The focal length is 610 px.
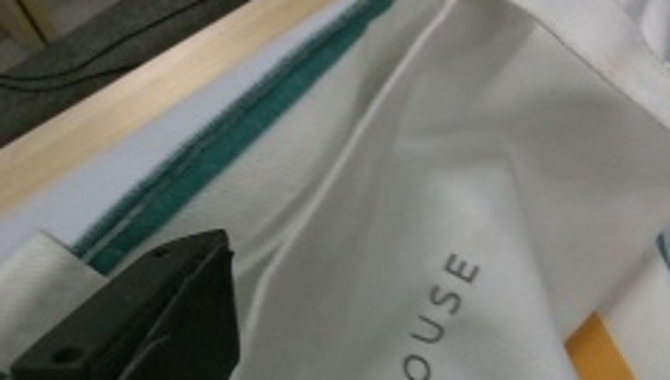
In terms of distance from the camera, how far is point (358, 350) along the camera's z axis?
0.18 m

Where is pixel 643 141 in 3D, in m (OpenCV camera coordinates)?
(0.129, -0.021, 0.239)

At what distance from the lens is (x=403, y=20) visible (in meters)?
0.18

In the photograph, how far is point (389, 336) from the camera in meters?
0.18

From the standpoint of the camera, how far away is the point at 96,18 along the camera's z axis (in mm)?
1558

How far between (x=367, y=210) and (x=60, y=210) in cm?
27.1

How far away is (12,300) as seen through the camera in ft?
0.35

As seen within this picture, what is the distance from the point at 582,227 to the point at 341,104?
15.1 centimetres

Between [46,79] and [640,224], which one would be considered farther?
[46,79]

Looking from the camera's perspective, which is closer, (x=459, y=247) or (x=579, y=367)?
(x=459, y=247)

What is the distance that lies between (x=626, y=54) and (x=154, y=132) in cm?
32.0

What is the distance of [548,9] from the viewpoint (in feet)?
0.50

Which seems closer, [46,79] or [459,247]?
[459,247]

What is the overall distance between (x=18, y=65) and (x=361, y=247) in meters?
1.51

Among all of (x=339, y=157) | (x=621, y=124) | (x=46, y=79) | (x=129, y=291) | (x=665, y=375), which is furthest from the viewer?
(x=46, y=79)

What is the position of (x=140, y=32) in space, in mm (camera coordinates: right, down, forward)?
(-442, -365, 1515)

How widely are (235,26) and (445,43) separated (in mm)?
338

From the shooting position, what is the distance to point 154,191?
13.2 centimetres

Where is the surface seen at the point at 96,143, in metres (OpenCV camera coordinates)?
(-0.155, -0.030, 0.430)

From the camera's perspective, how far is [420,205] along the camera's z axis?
0.593 ft

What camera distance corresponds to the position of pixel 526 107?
0.20 m

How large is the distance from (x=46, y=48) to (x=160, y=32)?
9.94 inches

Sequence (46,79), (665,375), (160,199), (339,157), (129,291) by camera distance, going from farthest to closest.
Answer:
(46,79) > (665,375) > (339,157) > (160,199) > (129,291)
